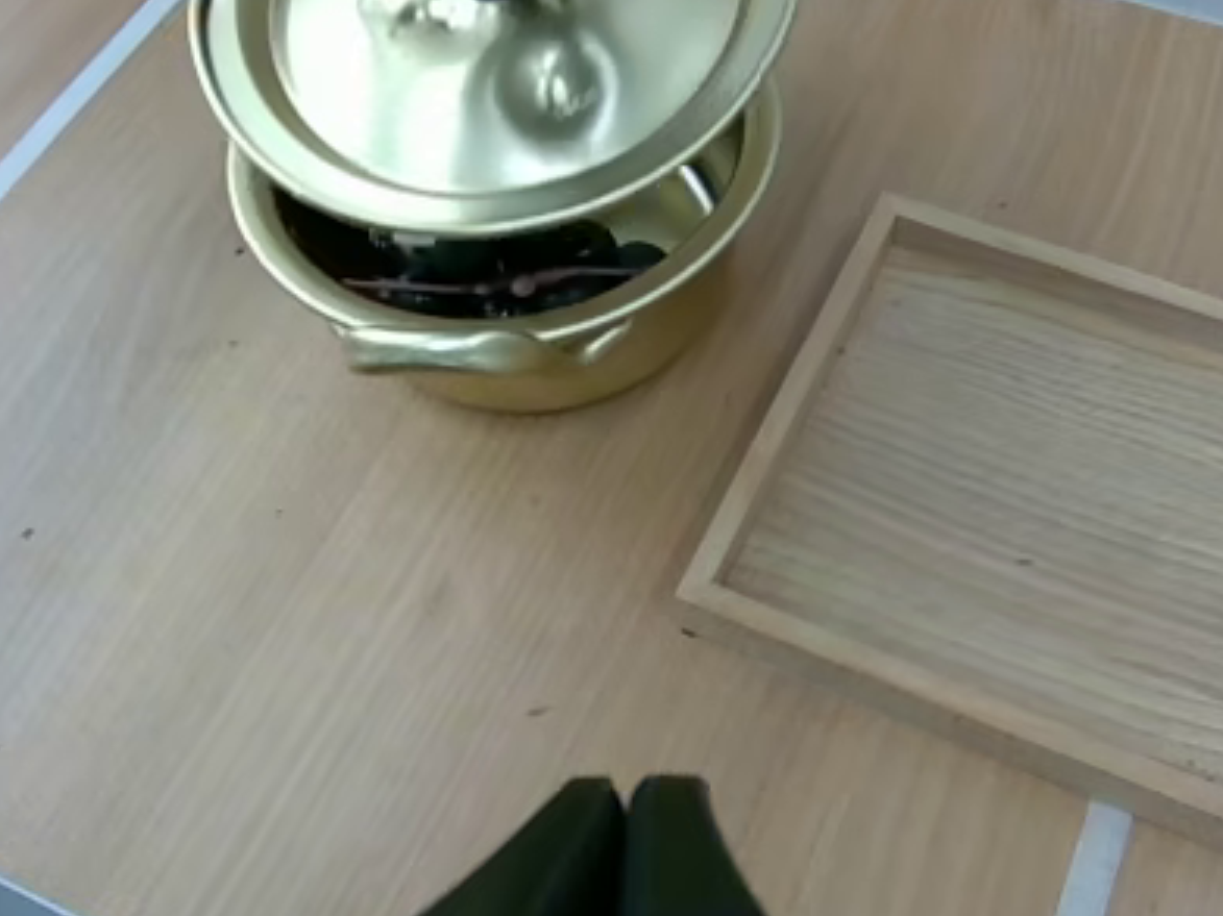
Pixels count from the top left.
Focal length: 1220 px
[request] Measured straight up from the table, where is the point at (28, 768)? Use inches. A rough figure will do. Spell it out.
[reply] Zero inches.
